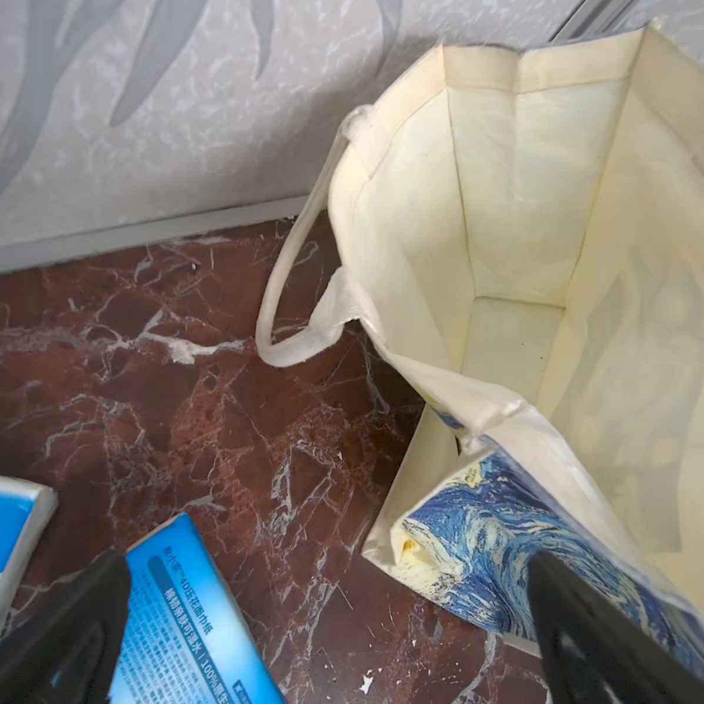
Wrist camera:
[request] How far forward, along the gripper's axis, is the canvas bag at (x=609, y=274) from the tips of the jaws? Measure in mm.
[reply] Projected onto the approach axis, the distance from the fingertips to the canvas bag at (x=609, y=274) comes to 277 millimeters.
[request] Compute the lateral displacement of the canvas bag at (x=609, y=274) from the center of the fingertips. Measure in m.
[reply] Relative to the jaws, the side-to-side position of the canvas bag at (x=609, y=274) is 0.247 meters right.
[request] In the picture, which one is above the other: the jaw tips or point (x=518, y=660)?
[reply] In the picture, the jaw tips are above point (x=518, y=660).
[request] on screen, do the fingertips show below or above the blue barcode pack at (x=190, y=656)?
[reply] In the picture, the fingertips are above the blue barcode pack at (x=190, y=656).
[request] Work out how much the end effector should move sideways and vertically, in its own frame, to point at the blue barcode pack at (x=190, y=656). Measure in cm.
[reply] The in-plane displacement from the gripper axis to the blue barcode pack at (x=190, y=656) amounts to 7.7 centimeters left and 14.9 centimeters down.
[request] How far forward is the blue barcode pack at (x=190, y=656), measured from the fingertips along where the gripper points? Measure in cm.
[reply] The axial distance from the jaws to the blue barcode pack at (x=190, y=656) is 5.9 centimeters.
